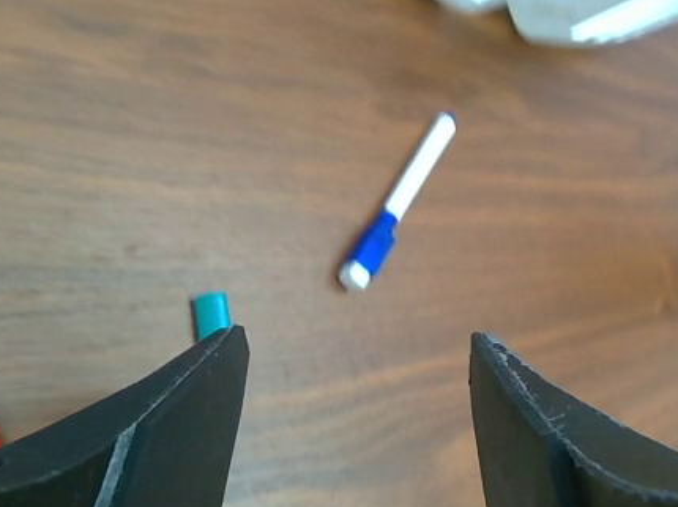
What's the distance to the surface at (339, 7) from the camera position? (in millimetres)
300 mm.
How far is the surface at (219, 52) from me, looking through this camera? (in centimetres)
26.5 cm.
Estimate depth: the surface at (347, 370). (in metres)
0.269 m.
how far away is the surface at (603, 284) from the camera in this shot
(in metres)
0.366 m.
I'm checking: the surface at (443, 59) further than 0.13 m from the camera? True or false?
True.
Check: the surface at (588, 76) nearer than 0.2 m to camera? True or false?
False.
